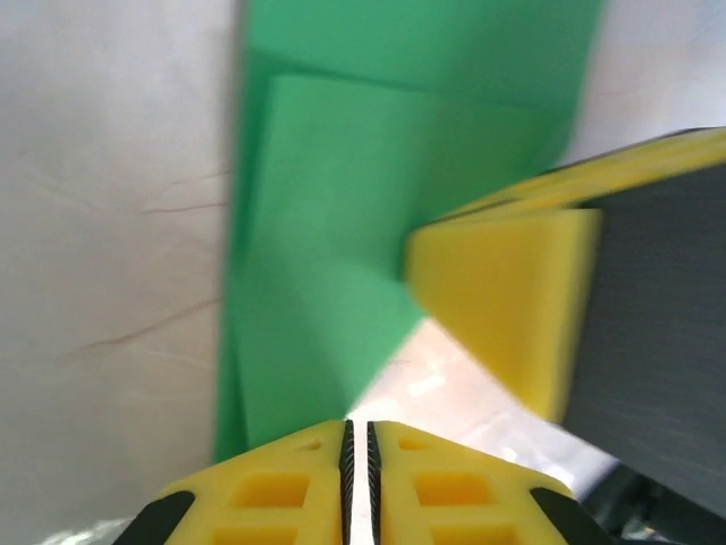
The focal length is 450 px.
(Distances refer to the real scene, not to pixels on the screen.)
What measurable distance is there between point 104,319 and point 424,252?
2.24 inches

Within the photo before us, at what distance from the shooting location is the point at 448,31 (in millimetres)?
84

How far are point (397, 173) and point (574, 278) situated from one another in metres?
0.039

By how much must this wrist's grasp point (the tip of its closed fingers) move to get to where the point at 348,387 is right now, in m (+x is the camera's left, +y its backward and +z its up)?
(0.003, -0.007, 0.010)

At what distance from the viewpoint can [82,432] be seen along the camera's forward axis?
67 millimetres

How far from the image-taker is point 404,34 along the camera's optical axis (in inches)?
3.08

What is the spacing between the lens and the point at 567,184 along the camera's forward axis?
0.083 meters

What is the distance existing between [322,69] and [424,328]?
0.065m

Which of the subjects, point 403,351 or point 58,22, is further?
point 403,351

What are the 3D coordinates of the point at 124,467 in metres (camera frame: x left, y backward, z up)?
(0.038, -0.073, -0.032)

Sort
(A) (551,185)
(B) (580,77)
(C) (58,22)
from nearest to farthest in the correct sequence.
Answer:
1. (C) (58,22)
2. (A) (551,185)
3. (B) (580,77)

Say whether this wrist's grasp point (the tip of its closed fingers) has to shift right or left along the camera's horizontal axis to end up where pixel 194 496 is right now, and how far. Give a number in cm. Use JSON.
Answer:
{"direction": "left", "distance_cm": 2.3}

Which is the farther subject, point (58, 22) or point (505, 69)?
point (505, 69)

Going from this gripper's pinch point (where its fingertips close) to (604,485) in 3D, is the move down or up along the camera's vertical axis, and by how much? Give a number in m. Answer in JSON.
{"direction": "down", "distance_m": 0.089}

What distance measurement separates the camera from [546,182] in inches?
3.80

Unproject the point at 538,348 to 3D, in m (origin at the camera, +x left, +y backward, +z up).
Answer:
(-0.028, -0.068, -0.011)

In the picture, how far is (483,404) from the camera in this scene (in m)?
0.142

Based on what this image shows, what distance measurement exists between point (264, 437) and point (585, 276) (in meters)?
0.066

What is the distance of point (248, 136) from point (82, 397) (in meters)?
0.046

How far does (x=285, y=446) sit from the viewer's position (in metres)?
0.076

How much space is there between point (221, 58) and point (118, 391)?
0.052 m

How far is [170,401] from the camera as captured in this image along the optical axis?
0.074m

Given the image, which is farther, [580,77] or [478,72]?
[580,77]

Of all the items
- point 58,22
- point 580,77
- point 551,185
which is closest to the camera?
point 58,22

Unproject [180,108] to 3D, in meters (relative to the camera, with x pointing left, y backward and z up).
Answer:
(0.024, -0.060, 0.023)

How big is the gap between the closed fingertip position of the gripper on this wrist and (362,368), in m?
0.016

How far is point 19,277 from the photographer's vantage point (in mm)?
55
